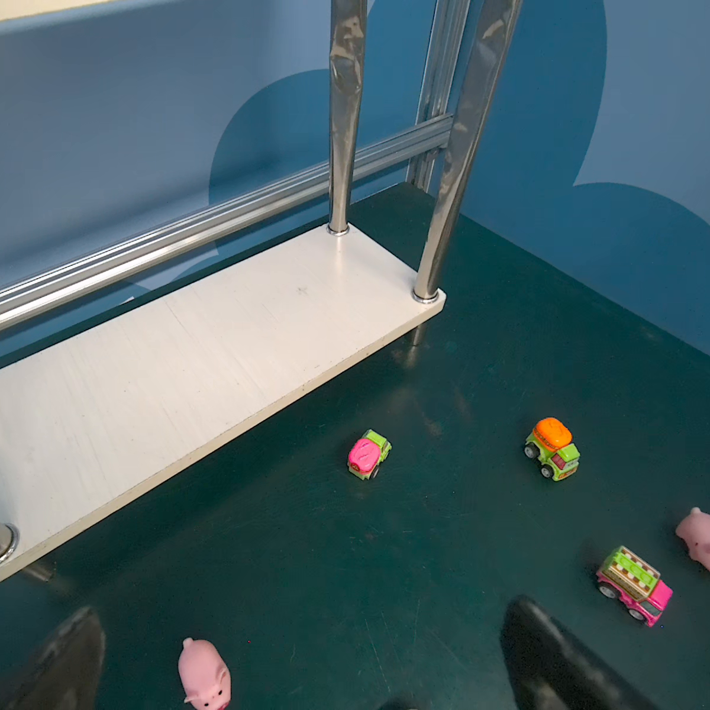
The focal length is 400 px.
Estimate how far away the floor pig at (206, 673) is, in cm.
28.8
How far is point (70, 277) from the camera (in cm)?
44.7
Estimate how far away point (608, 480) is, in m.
0.39
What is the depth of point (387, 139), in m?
0.62
